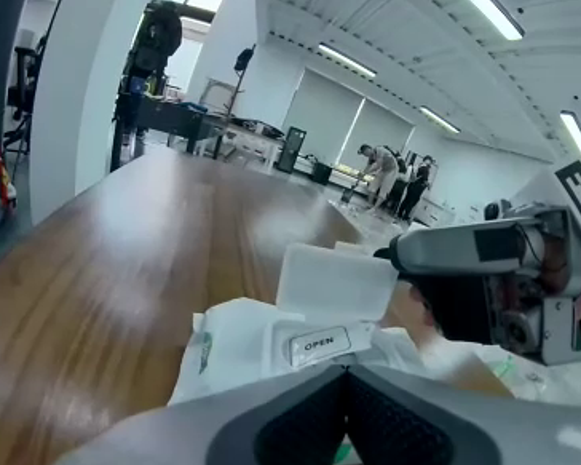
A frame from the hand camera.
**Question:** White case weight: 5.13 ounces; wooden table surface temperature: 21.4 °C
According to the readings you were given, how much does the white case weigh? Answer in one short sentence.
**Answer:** The white case weighs 5.13 ounces.

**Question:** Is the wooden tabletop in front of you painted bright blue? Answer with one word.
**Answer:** No

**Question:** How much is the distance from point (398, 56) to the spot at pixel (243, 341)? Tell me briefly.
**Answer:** Somewhere around 15.6 ft.

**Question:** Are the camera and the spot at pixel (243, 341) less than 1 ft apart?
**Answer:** yes

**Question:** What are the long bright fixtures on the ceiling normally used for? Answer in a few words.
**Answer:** Lighting the room

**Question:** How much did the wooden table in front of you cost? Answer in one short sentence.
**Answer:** I can't tell the table's price from the photo.

